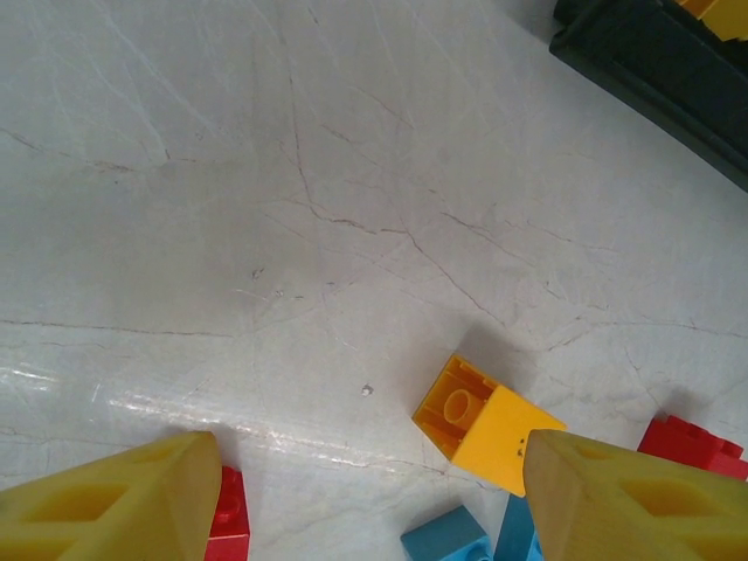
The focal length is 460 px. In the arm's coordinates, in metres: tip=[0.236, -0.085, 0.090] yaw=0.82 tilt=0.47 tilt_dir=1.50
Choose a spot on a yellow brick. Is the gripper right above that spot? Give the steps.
Yellow brick: pixel (473, 417)
Going straight down, the gripper lands at: (292, 350)
Offset right in the image ≈ 0.057 m
Offset up in the image ≈ -0.022 m
Image right, in the arm's axes = (cos(yaw), sin(yaw)) = (cos(0.82), sin(0.82)) = (0.682, 0.731)
Image up, in the arm's axes = (-sin(yaw), cos(yaw)) = (-0.731, 0.682)
Move = offset right * image right + offset up * image up = 0.057 * (0.682, 0.731) + (-0.022) * (-0.731, 0.682) = (0.055, 0.027) m
New position = tip + move = (0.236, -0.085) + (0.055, 0.027) = (0.291, -0.058) m
Distance to move = sqrt(0.055^2 + 0.027^2) = 0.061 m
Lined up (within 0.02 m)? 0.061 >= 0.02, so no
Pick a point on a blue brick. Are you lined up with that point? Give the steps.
Blue brick: pixel (452, 537)
Going straight down, the gripper lands at: (292, 350)
Offset right in the image ≈ 0.060 m
Offset up in the image ≈ -0.083 m
Image right, in the arm's axes = (cos(yaw), sin(yaw)) = (cos(0.82), sin(0.82)) = (0.682, 0.731)
Image up, in the arm's axes = (-sin(yaw), cos(yaw)) = (-0.731, 0.682)
Move = offset right * image right + offset up * image up = 0.060 * (0.682, 0.731) + (-0.083) * (-0.731, 0.682) = (0.102, -0.013) m
New position = tip + move = (0.236, -0.085) + (0.102, -0.013) = (0.338, -0.098) m
Distance to move = sqrt(0.102^2 + (-0.013)^2) = 0.103 m
Lined up (within 0.02 m)? 0.103 >= 0.02, so no
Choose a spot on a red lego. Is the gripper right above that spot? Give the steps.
Red lego: pixel (679, 441)
Going straight down, the gripper lands at: (292, 350)
Offset right in the image ≈ 0.179 m
Offset up in the image ≈ -0.061 m
Image right, in the arm's axes = (cos(yaw), sin(yaw)) = (cos(0.82), sin(0.82)) = (0.682, 0.731)
Image up, in the arm's axes = (-sin(yaw), cos(yaw)) = (-0.731, 0.682)
Move = offset right * image right + offset up * image up = 0.179 * (0.682, 0.731) + (-0.061) * (-0.731, 0.682) = (0.167, 0.089) m
New position = tip + move = (0.236, -0.085) + (0.167, 0.089) = (0.403, 0.004) m
Distance to move = sqrt(0.167^2 + 0.089^2) = 0.189 m
Lined up (within 0.02 m)? 0.189 >= 0.02, so no
